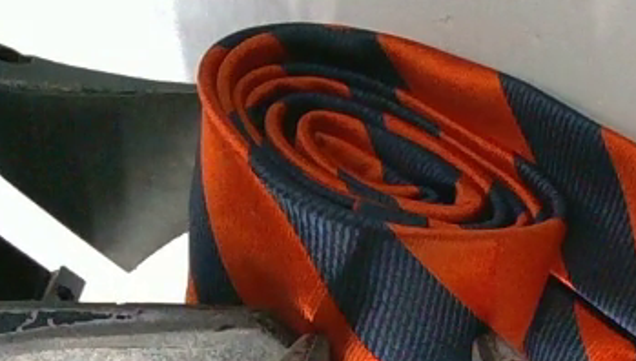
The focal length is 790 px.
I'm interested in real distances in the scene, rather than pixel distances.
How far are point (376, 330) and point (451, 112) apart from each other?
0.05m

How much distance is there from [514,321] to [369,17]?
0.275ft

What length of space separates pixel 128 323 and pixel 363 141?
0.06 metres

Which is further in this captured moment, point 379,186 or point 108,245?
point 108,245

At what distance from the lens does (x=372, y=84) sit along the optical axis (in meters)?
0.17

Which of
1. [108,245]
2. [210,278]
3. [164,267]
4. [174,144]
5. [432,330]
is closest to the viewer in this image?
[432,330]

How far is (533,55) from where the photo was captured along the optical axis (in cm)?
15.5

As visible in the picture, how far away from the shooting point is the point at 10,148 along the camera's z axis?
21.8 centimetres

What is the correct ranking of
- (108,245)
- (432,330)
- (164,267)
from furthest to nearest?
(164,267), (108,245), (432,330)

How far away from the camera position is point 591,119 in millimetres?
147

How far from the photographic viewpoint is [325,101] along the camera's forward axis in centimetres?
16.2

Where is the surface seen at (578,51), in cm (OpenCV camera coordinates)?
(4.9, -2.4, 14.6)

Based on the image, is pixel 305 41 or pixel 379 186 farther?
pixel 305 41

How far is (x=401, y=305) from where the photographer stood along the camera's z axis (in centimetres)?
13.4

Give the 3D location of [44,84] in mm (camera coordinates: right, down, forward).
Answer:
(-68, -23, 208)

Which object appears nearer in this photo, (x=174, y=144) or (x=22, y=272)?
(x=174, y=144)

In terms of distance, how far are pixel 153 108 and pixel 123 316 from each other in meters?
0.08

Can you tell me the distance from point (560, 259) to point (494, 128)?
0.03 meters

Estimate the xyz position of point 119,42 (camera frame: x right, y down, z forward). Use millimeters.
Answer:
(-69, -48, 293)

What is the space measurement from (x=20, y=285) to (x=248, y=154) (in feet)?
0.40

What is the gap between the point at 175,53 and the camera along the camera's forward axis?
264 mm

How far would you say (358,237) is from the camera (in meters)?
0.13

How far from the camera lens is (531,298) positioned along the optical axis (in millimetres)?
143
